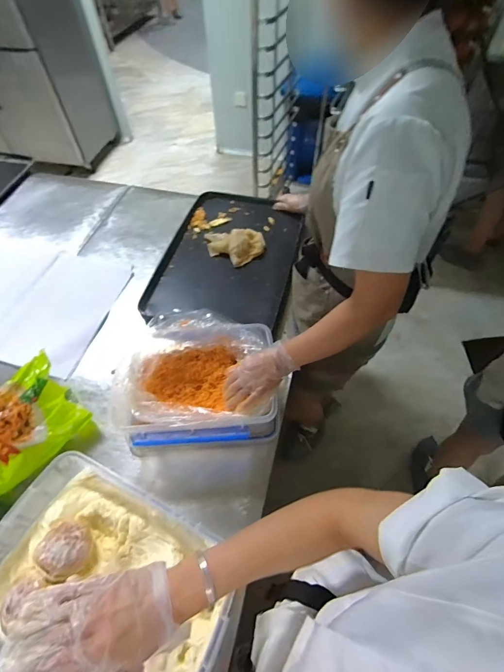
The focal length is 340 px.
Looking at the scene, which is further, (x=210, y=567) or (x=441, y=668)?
(x=210, y=567)

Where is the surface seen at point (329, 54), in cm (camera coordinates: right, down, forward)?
(37.5, -136.5, 165.1)

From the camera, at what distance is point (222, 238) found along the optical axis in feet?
3.586

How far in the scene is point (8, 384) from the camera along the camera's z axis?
772mm

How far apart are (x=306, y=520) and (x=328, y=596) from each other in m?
0.134

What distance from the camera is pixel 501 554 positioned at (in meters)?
0.213

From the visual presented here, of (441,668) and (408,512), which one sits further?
(408,512)

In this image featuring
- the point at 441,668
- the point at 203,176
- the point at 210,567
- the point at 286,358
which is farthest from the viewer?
the point at 203,176

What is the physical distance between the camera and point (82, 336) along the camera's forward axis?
0.981 metres

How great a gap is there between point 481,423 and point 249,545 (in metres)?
1.015

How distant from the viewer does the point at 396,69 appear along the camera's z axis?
19.05 inches

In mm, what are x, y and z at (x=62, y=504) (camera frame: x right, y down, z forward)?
(-355, 315, 638)

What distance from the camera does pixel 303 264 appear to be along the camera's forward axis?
826 millimetres

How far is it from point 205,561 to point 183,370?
490mm

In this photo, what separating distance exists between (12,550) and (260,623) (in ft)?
1.507

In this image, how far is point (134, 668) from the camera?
0.349 metres

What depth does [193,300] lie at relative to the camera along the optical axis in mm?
1023

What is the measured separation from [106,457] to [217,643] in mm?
440

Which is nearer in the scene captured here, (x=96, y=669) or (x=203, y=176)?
(x=96, y=669)

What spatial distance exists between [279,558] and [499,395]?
0.719 metres

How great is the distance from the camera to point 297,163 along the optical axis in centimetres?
212.8

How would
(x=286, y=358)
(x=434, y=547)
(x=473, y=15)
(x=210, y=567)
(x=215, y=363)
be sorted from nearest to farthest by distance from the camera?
(x=434, y=547)
(x=210, y=567)
(x=286, y=358)
(x=215, y=363)
(x=473, y=15)

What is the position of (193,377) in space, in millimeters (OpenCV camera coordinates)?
(-143, 102, 839)
